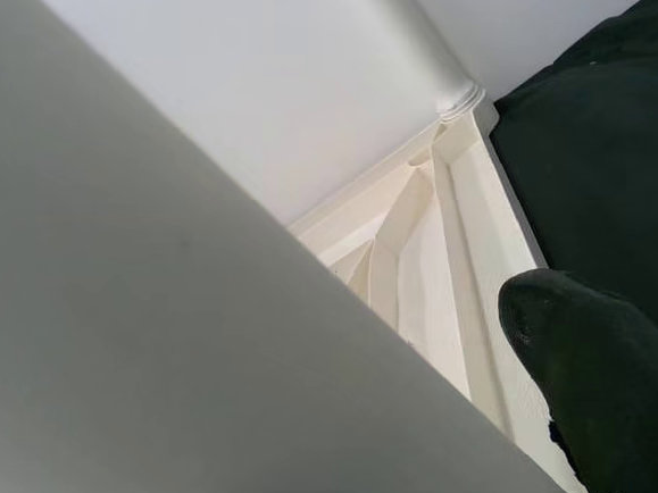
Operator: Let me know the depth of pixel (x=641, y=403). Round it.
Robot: I'd estimate 6 centimeters.
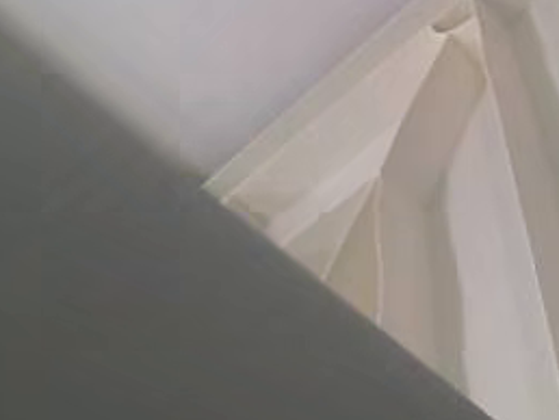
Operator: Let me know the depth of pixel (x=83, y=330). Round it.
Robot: I'd estimate 7 centimeters.
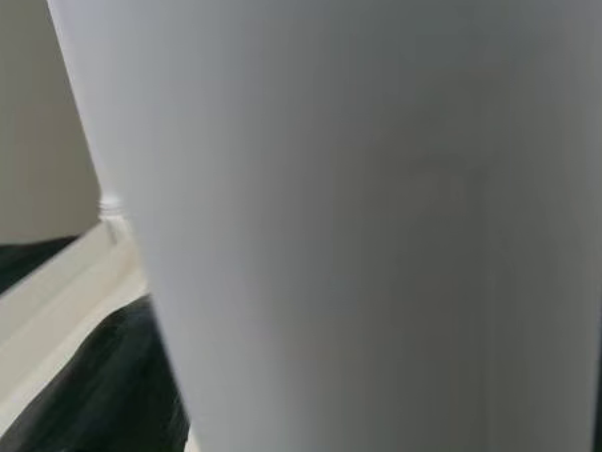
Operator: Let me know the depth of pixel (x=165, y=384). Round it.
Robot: I'd estimate 7 centimeters.
